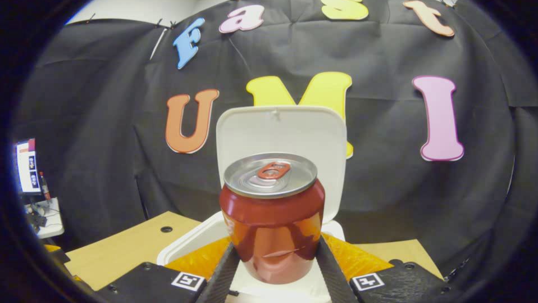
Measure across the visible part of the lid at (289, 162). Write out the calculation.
Real size ≈ 19.3 cm
Opposite edges: (217, 159), (345, 165)
Size in the image = √((345 − 217)² + (165 − 159)²) = 128 px
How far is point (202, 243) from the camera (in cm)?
20.6
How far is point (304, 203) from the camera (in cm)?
9.0
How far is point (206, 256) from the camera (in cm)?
9.8
